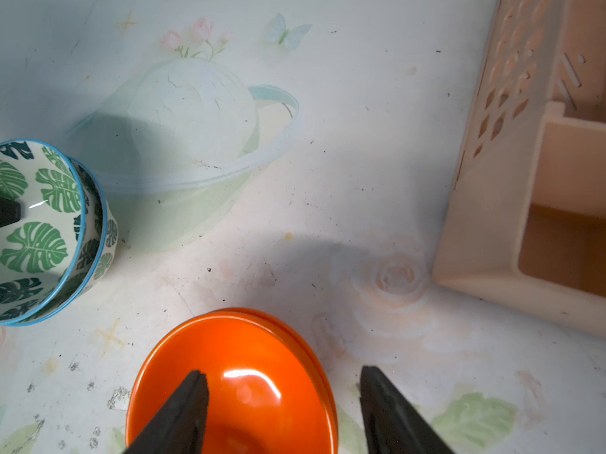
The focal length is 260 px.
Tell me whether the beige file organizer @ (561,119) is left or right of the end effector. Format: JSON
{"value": "right"}

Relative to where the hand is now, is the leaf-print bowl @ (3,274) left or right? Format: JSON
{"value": "left"}

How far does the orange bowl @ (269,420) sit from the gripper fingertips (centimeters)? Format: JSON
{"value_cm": 9.6}

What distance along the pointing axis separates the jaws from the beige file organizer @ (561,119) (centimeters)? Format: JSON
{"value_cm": 5.2}

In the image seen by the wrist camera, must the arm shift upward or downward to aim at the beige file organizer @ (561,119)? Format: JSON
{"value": "up"}

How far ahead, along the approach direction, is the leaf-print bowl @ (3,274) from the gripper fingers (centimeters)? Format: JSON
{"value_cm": 11.0}

